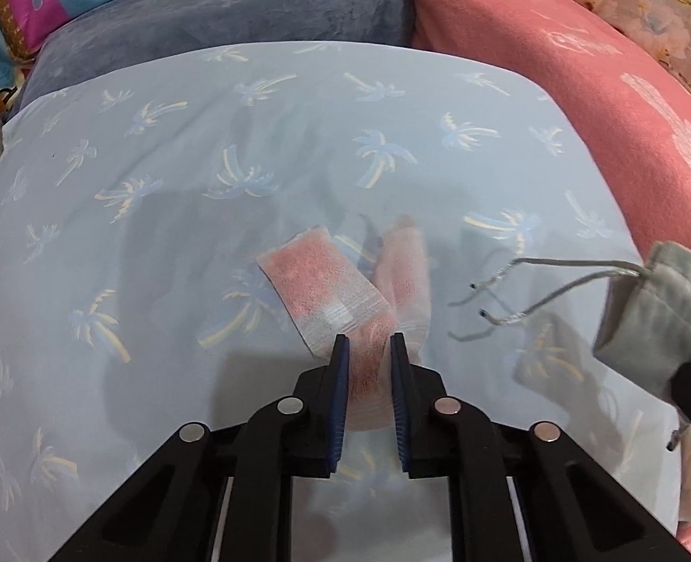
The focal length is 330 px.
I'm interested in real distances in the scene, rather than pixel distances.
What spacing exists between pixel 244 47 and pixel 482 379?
344 mm

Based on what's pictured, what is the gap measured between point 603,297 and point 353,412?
0.602 ft

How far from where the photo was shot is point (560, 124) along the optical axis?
248mm

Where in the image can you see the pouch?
[661, 318]

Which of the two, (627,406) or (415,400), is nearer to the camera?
(415,400)

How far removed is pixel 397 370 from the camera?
0.334 ft

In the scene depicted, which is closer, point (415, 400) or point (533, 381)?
point (415, 400)

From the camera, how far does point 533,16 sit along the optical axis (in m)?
0.29

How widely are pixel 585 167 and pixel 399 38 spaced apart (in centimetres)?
48.3

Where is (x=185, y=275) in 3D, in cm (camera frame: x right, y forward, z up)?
(-8.6, 15.9, 0.2)

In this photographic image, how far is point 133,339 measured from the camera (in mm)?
142

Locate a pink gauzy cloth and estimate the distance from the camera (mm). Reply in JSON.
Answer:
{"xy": [322, 279], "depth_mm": 159}

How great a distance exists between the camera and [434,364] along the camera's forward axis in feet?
0.50

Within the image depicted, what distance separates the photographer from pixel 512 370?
0.497 ft

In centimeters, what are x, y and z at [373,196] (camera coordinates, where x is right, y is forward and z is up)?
(1.6, 18.6, 5.0)

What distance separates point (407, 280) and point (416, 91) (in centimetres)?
17.7

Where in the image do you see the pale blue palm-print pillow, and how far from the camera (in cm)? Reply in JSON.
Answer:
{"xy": [164, 232], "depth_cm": 16.7}

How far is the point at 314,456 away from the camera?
68 mm

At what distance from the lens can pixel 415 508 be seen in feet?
0.40

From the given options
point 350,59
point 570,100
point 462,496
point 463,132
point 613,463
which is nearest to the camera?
point 462,496
